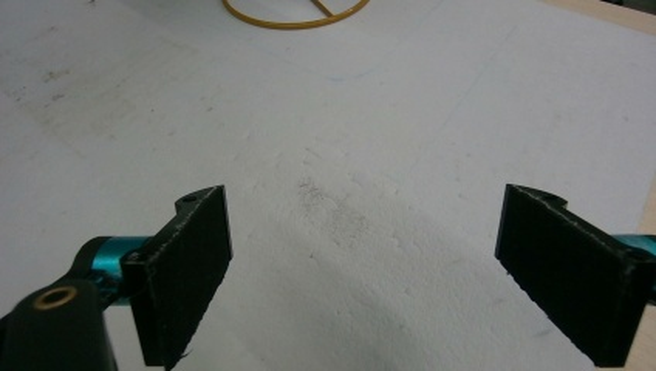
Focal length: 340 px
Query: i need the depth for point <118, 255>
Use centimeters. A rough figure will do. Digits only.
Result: 7
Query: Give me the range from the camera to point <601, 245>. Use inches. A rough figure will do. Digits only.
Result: 3
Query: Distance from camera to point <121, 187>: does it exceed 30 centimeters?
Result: no
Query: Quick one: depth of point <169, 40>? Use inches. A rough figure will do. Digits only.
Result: 12
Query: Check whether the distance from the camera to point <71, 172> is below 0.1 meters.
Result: no
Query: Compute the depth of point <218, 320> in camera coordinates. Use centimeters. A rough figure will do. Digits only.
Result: 17
